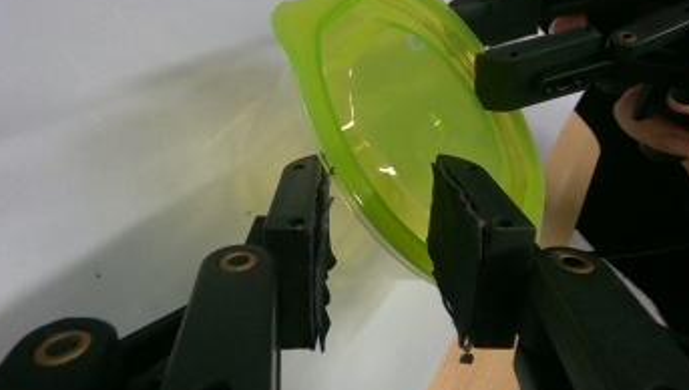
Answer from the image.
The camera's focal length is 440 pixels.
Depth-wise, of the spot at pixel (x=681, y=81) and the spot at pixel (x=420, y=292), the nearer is the spot at pixel (x=681, y=81).
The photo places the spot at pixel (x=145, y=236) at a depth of 13 cm.
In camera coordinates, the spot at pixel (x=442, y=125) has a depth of 15 cm.
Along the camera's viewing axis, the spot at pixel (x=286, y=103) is 19 cm out.
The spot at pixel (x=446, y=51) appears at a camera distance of 16 cm.
